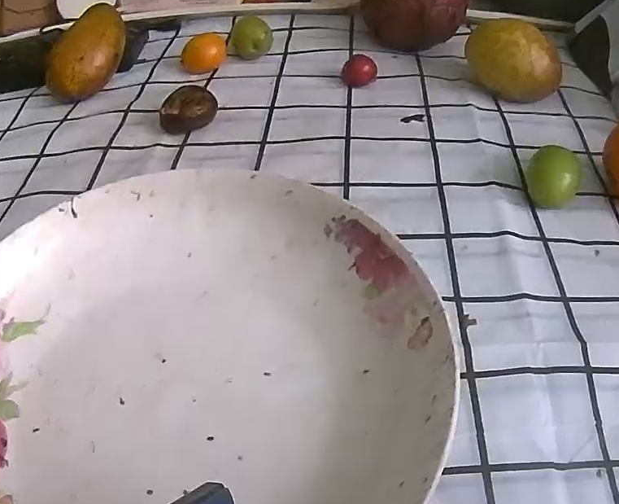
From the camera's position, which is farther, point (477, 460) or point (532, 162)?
point (532, 162)

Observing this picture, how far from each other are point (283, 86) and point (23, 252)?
8.11 inches

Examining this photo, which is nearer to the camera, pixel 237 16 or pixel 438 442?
pixel 438 442

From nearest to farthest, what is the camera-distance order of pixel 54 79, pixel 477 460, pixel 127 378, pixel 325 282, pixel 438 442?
pixel 438 442, pixel 477 460, pixel 127 378, pixel 325 282, pixel 54 79

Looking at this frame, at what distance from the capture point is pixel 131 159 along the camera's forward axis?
13.11 inches

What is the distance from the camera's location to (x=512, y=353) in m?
0.221

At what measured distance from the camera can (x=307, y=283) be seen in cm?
24.2

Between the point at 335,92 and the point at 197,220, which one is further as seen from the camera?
the point at 335,92

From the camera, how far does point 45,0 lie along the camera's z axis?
0.465m

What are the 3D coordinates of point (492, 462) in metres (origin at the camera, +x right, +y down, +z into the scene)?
(0.060, 0.070, 0.189)

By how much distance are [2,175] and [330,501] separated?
282 millimetres

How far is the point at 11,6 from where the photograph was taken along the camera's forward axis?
1.476 feet

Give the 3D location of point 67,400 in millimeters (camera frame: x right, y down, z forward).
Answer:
(-93, 51, 213)

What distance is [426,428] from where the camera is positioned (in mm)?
174

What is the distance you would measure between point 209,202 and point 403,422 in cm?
13.1

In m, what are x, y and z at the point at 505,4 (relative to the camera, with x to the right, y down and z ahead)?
(0.145, -0.202, 0.441)

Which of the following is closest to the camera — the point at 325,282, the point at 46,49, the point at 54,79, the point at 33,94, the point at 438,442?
the point at 438,442

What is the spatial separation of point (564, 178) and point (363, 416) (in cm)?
16.3

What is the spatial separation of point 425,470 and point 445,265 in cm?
11.9

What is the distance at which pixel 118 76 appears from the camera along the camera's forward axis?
0.415 m

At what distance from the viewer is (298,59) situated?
0.416m

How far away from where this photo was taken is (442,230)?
10.90 inches

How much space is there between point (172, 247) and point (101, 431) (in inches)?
3.45
